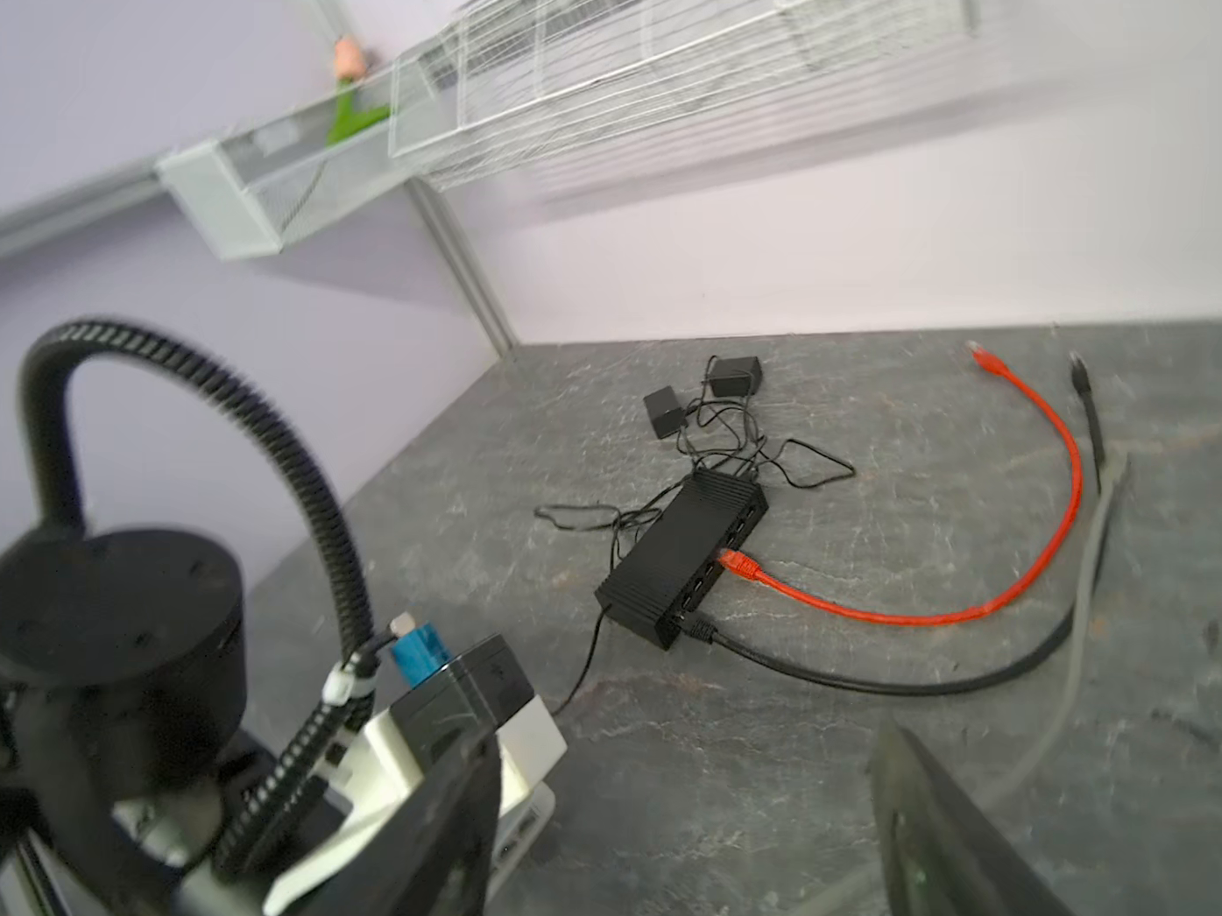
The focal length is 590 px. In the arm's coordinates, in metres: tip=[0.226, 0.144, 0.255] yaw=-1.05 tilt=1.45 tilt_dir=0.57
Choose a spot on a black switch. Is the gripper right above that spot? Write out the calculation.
Black switch: pixel (684, 557)
Spot straight below the gripper: below the picture
Offset right in the picture ≈ -0.079 m
Offset up in the picture ≈ 0.266 m
Picture right, in the arm's axes = (cos(yaw), sin(yaw)) = (cos(-1.05), sin(-1.05)) = (0.498, -0.867)
Picture up, in the arm's axes = (-sin(yaw), cos(yaw)) = (0.867, 0.498)
Move = offset right * picture right + offset up * picture up = -0.079 * (0.498, -0.867) + 0.266 * (0.867, 0.498) = (0.191, 0.201) m
Target = tip + move = (0.226, 0.144) + (0.191, 0.201) = (0.417, 0.345) m
Distance to move = sqrt(0.191^2 + 0.201^2) = 0.277 m
Lined up (within 0.02 m)? 0.277 >= 0.02, so no
